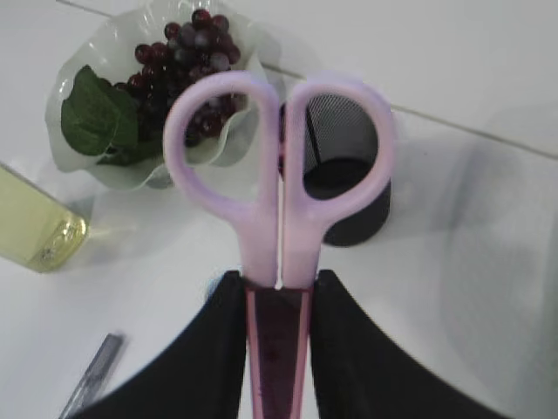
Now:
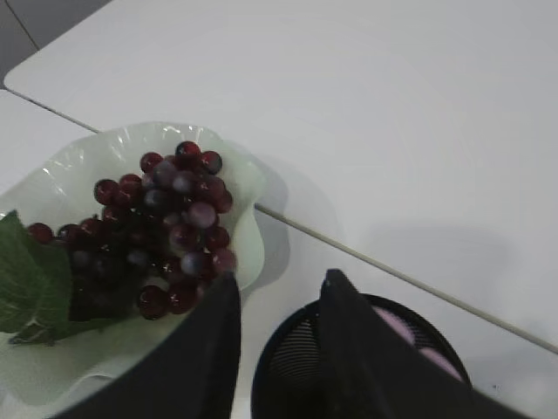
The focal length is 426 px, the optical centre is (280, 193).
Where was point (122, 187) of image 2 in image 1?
[156, 48]
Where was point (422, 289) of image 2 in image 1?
hidden
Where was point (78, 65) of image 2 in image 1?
out of view
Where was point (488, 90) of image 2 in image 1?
out of view
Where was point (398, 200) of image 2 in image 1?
[368, 46]
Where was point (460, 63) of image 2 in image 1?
out of view
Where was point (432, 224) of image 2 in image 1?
[392, 61]
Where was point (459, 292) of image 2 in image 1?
[408, 104]
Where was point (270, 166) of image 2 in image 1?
[266, 31]
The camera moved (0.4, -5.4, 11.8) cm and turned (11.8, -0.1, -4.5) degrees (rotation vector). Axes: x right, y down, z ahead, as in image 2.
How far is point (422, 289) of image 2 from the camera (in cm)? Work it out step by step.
Same point in image 1: hidden, so can't triangulate
Estimated depth ≈ 29.0 cm
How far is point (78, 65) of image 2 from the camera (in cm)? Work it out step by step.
Same point in image 1: out of view, so can't triangulate
Estimated depth ≈ 56.3 cm
